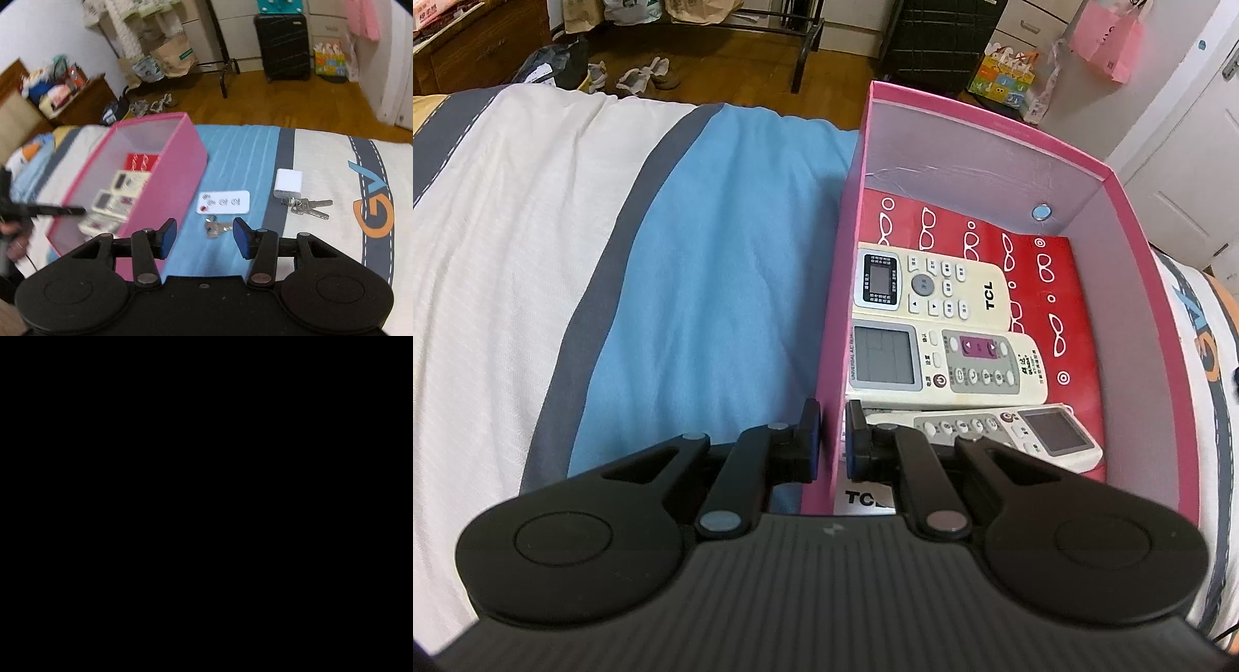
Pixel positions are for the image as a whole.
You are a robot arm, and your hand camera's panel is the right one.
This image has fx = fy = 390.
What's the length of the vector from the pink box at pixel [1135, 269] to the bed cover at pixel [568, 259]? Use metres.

Roughly 0.40 metres.

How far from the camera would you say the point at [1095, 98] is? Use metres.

The camera is 0.97 metres from the point at [1095, 98].

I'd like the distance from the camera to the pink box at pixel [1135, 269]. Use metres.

0.21 metres, roughly.

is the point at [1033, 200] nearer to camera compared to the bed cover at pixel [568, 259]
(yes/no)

No.

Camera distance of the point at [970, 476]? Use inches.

That's 3 inches.

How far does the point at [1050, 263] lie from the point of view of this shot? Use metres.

The depth is 0.28 metres.

